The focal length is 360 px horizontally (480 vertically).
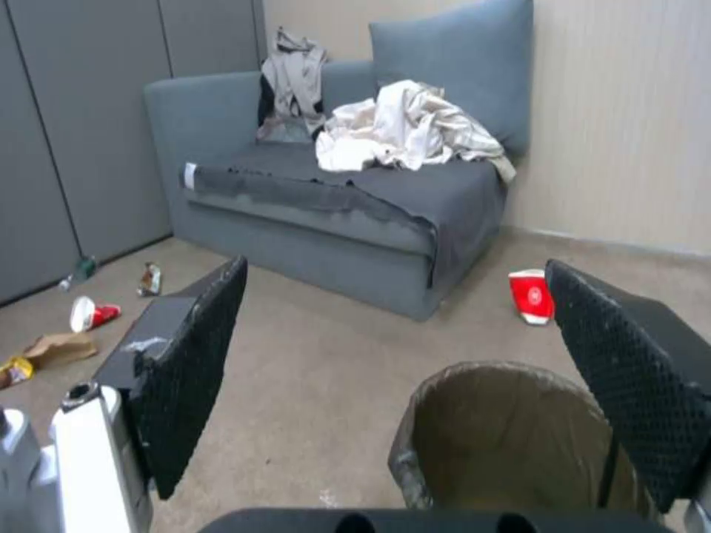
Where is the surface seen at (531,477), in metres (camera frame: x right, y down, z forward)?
(0.233, 0.209, 0.484)

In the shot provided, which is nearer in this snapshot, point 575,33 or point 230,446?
point 230,446

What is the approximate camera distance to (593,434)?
421 mm

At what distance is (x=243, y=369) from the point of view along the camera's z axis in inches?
37.89

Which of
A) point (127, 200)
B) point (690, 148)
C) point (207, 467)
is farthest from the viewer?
point (127, 200)

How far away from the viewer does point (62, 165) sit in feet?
4.77

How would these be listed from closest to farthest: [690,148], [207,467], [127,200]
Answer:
[207,467] < [690,148] < [127,200]

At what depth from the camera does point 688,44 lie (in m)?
1.15

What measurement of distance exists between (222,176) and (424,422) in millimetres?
1201

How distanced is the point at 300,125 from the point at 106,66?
839 mm

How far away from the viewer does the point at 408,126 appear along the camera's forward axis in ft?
4.27

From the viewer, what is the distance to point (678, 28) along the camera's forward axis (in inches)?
45.24

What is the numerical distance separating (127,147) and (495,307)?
1.62 m

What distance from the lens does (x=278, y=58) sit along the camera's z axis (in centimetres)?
187.4

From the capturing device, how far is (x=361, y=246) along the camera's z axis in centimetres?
110.9

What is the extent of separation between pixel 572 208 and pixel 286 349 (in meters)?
1.19

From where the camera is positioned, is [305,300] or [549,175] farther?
[549,175]

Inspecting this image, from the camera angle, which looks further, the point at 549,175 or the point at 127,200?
the point at 127,200

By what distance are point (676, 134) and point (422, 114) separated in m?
0.85

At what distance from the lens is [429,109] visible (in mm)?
1296

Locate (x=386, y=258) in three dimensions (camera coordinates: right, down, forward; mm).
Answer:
(90, -22, 1067)

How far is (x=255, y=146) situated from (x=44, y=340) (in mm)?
1040

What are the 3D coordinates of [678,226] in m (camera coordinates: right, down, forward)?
(1.139, -0.113, 1.284)
